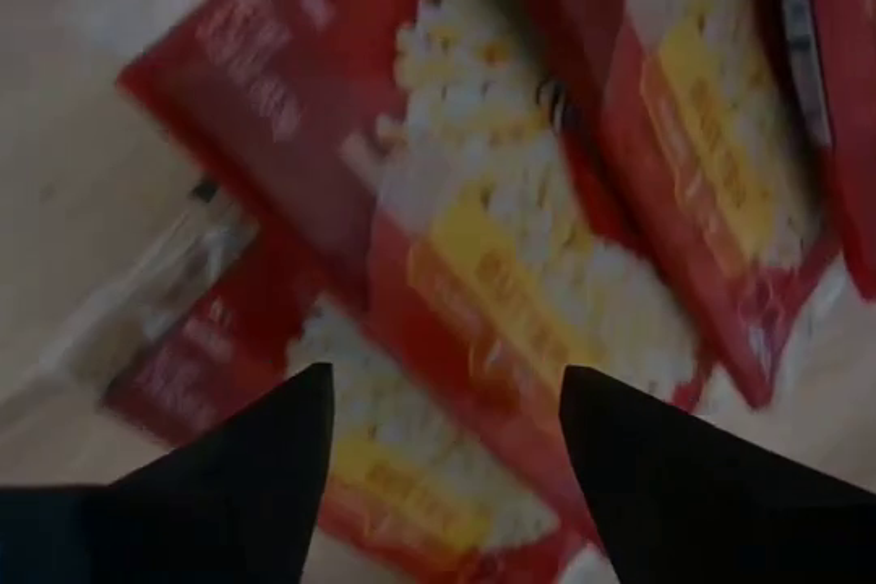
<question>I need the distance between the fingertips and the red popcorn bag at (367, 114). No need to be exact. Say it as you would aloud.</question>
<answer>Six centimetres.</answer>
